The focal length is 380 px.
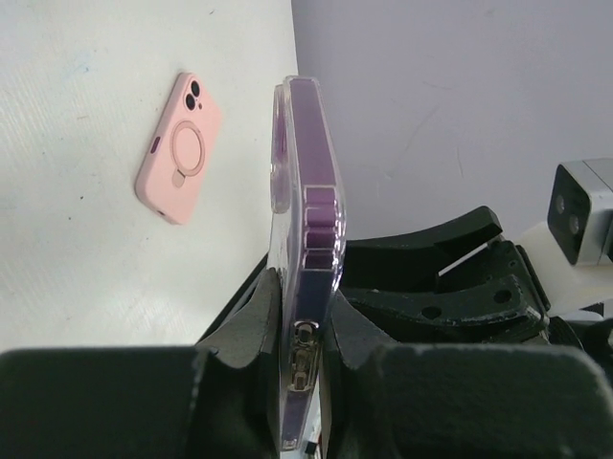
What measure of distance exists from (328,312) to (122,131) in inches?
11.71

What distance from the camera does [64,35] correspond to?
26.1 centimetres

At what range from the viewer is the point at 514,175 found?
0.732 m

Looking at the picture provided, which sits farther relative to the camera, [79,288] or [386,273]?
[79,288]

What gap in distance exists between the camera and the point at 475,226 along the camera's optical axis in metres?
0.221

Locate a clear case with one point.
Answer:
(311, 163)

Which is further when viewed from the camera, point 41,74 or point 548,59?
point 548,59

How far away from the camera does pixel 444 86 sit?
27.39 inches

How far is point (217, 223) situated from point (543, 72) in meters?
0.605

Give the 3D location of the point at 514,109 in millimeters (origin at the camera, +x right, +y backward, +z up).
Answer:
(376, -679, 230)

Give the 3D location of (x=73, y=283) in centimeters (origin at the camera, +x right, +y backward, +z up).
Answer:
(-17.5, -27.7, -3.6)

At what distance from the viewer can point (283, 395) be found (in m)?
0.106

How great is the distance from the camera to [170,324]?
1.280 ft

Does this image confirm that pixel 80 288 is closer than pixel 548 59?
Yes

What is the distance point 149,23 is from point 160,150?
0.114 metres

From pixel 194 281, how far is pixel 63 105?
0.224 metres

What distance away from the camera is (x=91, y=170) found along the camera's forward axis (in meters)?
0.287

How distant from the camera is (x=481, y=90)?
68.1 centimetres
